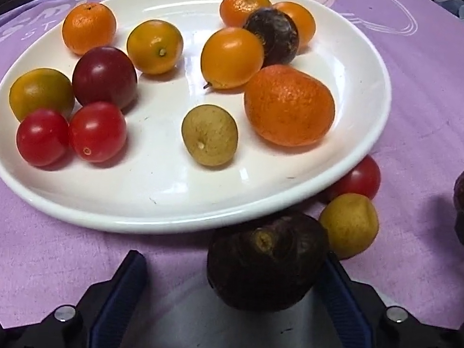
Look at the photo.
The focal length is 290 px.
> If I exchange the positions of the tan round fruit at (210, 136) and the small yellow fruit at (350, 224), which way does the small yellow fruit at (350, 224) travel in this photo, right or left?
left
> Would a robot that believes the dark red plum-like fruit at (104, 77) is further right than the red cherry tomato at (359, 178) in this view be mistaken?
yes
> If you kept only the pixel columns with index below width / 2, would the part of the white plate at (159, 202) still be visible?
yes
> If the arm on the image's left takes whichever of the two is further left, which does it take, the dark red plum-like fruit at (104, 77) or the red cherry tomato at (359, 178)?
the dark red plum-like fruit
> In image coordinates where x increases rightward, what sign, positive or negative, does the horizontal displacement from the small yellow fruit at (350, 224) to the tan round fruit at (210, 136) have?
negative
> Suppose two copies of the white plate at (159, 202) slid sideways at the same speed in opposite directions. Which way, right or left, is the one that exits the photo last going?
right
